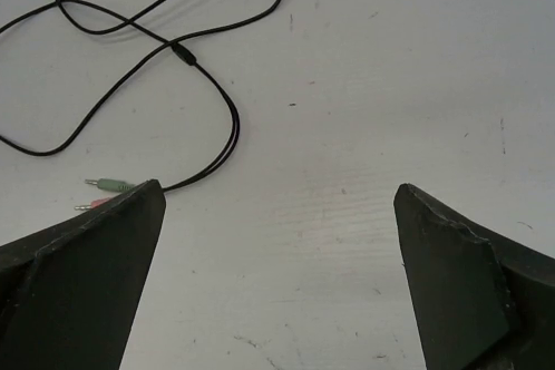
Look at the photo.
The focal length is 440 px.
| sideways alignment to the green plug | 13.6 cm to the left |
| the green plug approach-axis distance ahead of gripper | 10.0 cm |
